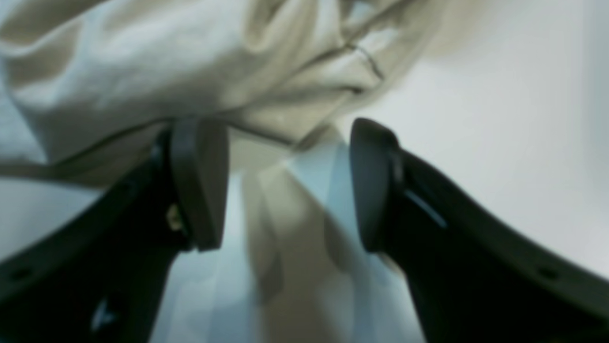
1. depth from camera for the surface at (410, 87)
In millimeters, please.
117
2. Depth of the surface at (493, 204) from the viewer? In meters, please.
0.104
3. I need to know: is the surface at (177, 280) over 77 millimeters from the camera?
yes
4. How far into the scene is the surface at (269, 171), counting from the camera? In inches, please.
4.7
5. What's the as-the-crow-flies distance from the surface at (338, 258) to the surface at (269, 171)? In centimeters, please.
4.0
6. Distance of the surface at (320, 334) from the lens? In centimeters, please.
10.4
